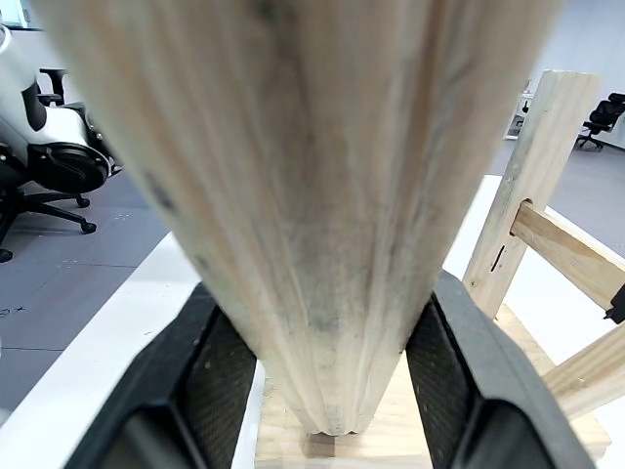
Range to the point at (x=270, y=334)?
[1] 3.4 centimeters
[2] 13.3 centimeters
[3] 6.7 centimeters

[3] 6.7 centimeters

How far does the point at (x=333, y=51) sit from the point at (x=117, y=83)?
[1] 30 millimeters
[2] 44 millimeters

[1] 30 millimeters

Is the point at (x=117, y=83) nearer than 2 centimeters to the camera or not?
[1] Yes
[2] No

[2] No

